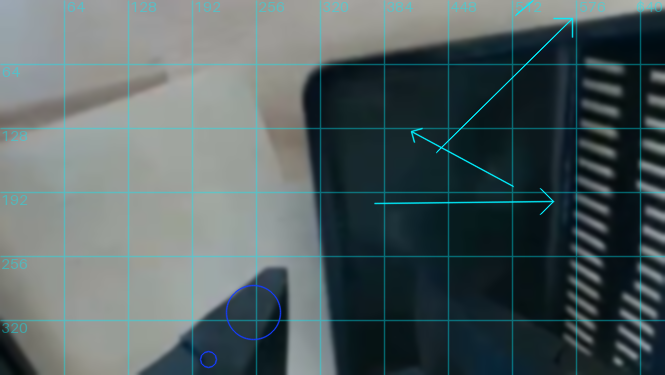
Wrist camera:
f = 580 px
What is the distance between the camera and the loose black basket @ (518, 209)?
I'd say 21.9 cm.
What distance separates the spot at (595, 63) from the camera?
About 19.8 cm.
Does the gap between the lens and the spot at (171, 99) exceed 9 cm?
yes
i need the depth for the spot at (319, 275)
Somewhere near 21.5 cm.
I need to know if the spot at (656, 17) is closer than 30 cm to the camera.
yes
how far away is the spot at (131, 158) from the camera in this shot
Approximately 18.3 cm.
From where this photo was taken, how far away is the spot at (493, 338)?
Maybe 7.6 cm.
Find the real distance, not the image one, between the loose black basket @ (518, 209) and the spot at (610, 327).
Roughly 5.4 cm.
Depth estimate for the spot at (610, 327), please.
I'd estimate 21.4 cm.
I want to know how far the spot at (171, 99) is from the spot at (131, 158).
About 2.3 cm apart.
